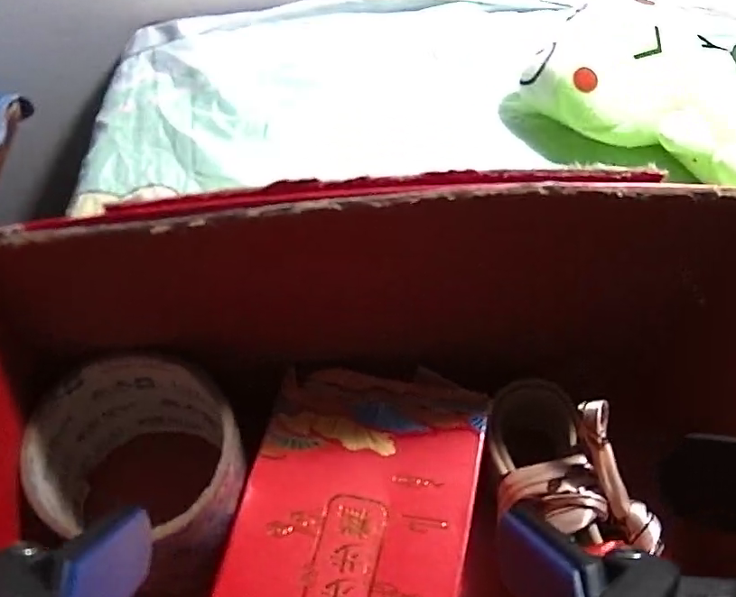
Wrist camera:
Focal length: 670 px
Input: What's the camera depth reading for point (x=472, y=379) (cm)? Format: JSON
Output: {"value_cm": 27.5}
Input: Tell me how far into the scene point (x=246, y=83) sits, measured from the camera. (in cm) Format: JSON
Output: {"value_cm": 46.8}
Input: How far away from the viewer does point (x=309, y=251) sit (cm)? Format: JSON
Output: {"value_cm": 21.5}
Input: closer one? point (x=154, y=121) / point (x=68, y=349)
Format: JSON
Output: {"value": "point (x=68, y=349)"}
